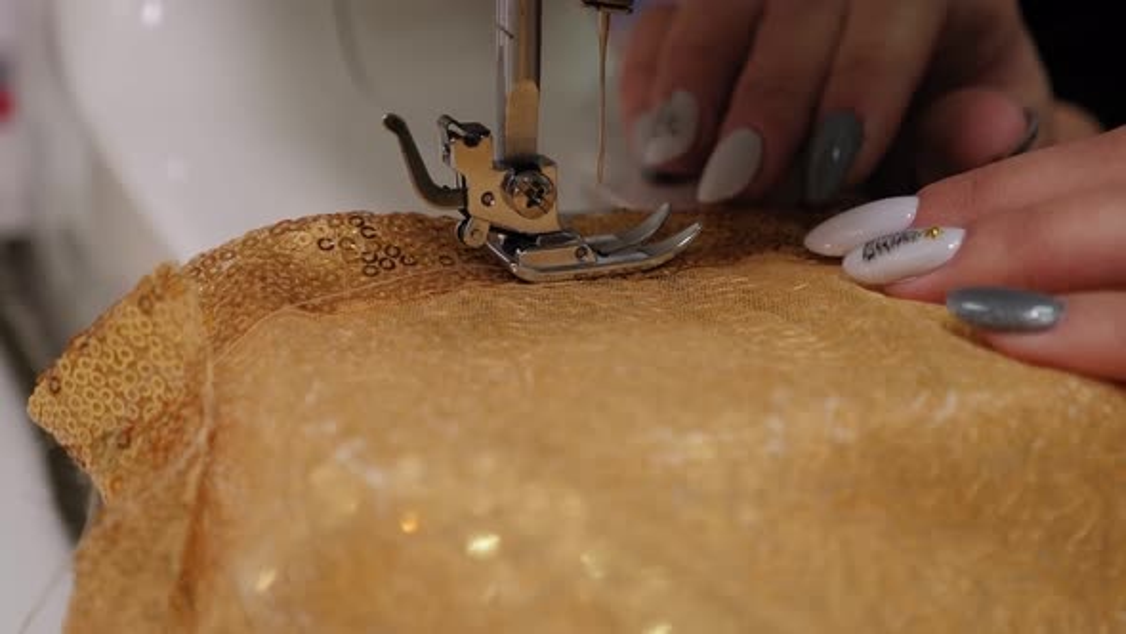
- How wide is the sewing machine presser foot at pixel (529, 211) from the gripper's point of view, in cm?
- 1.6 cm
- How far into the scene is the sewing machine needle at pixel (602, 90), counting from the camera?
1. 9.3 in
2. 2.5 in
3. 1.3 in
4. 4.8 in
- 1.
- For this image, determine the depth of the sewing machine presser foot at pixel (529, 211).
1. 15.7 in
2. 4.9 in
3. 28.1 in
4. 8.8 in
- 4.
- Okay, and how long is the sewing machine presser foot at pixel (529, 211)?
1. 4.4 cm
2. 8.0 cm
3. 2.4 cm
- 1.
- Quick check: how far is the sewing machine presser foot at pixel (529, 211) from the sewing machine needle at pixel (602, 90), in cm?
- 2.5 cm
